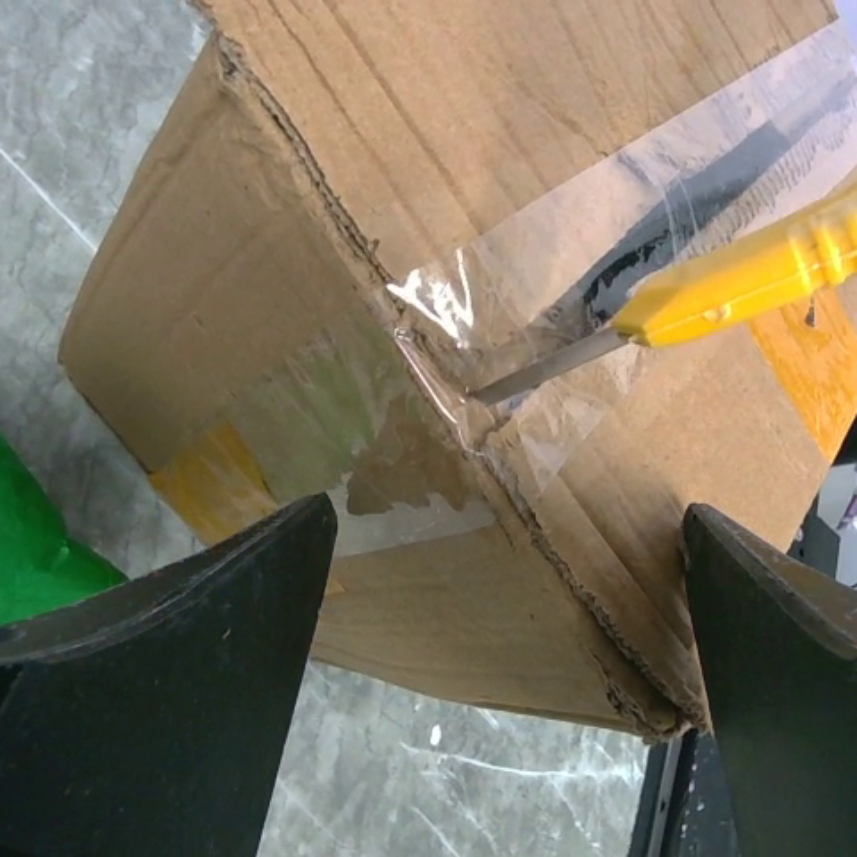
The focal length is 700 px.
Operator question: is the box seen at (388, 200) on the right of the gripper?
nope
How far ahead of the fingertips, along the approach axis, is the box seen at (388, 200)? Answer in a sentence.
The approach depth from the fingertips to the box seen at (388, 200) is about 1.9 centimetres.
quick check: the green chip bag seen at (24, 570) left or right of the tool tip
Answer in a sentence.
The side of the gripper that the green chip bag seen at (24, 570) is on is the left.
